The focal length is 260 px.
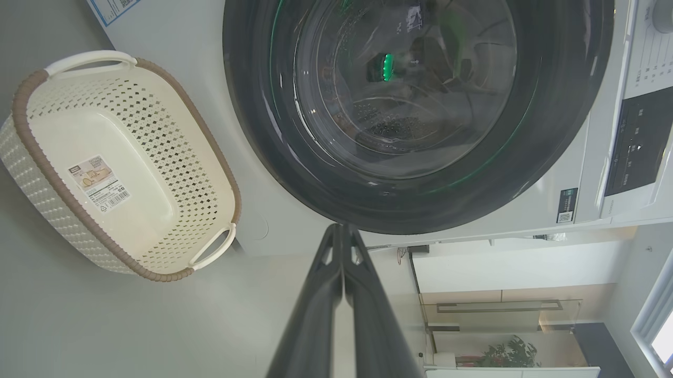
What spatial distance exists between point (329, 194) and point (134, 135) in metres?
0.337

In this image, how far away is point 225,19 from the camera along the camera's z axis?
330 mm

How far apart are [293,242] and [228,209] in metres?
0.146

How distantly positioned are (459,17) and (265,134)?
32.1cm

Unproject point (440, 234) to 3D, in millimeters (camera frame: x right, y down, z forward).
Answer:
(186, 59, 462)

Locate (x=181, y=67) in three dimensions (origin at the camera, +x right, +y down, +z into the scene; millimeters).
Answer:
(-247, -213, 395)

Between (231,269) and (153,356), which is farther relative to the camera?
(231,269)

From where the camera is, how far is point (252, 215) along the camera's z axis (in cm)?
51.9

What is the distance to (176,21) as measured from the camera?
1.200ft

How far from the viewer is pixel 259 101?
388 millimetres

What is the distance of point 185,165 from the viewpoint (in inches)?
17.61

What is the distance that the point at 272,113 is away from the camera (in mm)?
406

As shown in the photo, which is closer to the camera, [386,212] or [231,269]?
[386,212]

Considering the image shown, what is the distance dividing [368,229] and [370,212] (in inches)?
1.28

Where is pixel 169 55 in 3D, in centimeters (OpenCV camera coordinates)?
(-26.3, -23.0, 38.7)

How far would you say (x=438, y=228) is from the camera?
1.389 ft

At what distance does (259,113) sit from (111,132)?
243mm

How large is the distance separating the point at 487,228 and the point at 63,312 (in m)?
0.664

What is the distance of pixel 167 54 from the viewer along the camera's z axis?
0.387 metres

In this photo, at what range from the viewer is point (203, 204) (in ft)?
1.554

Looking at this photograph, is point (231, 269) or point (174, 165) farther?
point (231, 269)
